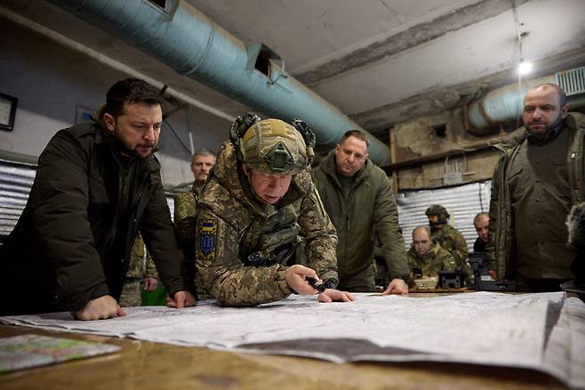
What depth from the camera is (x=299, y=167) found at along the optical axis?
145 centimetres

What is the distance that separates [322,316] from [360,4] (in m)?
3.09

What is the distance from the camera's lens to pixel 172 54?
2715 mm

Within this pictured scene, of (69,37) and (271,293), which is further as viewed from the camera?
(69,37)

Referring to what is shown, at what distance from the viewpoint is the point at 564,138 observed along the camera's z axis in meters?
2.35

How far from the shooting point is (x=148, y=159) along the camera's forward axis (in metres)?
1.57

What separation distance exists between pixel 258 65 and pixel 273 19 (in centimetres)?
44

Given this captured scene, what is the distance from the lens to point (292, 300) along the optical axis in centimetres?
150

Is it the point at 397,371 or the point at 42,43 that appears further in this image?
the point at 42,43

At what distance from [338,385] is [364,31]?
12.2 ft

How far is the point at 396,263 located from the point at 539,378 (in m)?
1.94

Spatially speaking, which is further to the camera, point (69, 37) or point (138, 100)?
point (69, 37)

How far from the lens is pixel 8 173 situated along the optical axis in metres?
2.69

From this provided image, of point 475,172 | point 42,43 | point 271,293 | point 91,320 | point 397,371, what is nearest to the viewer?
point 397,371

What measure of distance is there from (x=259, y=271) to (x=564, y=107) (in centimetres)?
240

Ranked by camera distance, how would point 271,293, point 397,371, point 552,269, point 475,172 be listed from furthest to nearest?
point 475,172 → point 552,269 → point 271,293 → point 397,371

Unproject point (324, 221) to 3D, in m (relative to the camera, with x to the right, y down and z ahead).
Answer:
(0.16, 0.14, 1.86)

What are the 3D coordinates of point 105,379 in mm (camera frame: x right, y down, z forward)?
(-238, 236, 454)

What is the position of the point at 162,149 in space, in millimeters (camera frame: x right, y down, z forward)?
(-1643, -572, 4492)

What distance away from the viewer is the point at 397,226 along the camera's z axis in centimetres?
250

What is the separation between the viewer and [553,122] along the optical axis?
2.35 m

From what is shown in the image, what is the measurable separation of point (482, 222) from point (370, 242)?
10.2ft

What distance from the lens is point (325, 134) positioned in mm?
4520
